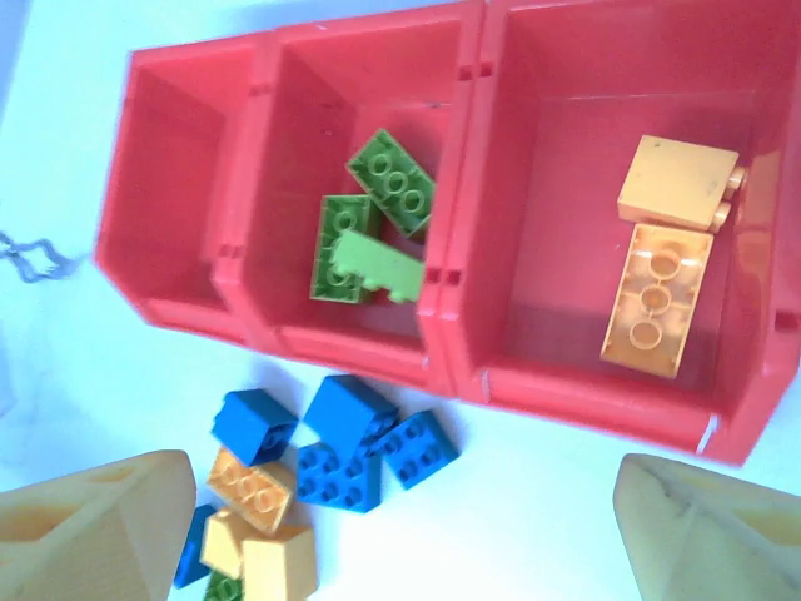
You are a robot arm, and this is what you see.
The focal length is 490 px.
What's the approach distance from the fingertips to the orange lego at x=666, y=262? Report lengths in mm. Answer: 140 mm
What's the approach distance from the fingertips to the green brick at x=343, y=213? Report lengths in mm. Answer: 219 mm
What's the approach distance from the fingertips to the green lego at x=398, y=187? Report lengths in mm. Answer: 221 mm
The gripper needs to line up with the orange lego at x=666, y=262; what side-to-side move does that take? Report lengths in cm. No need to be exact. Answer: 12 cm right
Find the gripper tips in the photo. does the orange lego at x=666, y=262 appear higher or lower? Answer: higher
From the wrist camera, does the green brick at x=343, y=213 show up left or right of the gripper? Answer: left
